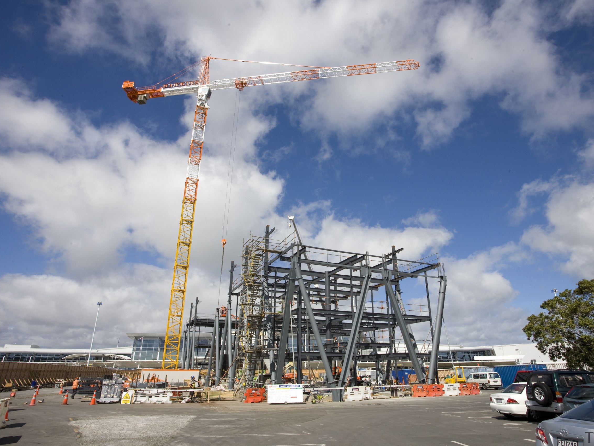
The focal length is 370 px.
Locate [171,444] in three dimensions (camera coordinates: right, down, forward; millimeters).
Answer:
(-3419, 6066, 10118)

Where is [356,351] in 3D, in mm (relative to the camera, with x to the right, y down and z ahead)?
(5250, 11370, 32297)

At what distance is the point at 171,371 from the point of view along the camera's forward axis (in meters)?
39.1

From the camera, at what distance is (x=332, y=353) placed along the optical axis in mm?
27798

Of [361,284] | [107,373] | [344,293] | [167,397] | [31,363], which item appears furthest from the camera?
[107,373]

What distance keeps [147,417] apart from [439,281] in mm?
24680

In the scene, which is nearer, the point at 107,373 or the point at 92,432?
the point at 92,432

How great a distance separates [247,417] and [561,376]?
12.3m

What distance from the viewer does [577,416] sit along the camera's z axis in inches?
251

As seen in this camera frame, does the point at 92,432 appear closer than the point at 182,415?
Yes

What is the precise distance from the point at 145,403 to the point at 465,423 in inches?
800

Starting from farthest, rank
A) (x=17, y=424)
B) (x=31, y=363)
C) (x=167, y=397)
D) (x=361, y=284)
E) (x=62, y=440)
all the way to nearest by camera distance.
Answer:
1. (x=31, y=363)
2. (x=361, y=284)
3. (x=167, y=397)
4. (x=17, y=424)
5. (x=62, y=440)

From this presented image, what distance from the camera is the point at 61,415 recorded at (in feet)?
57.8

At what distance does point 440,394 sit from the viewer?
1111 inches

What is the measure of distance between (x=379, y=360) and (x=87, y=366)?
6058cm

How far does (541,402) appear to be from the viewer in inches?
473

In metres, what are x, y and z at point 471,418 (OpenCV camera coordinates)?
(6.86, 7.71, 14.29)

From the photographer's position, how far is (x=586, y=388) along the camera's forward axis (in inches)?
392

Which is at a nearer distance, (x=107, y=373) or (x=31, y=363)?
(x=31, y=363)

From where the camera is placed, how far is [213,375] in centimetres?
5322

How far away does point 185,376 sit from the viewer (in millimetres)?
38533

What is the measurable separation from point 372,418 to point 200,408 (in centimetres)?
1098

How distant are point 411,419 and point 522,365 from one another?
3592 centimetres
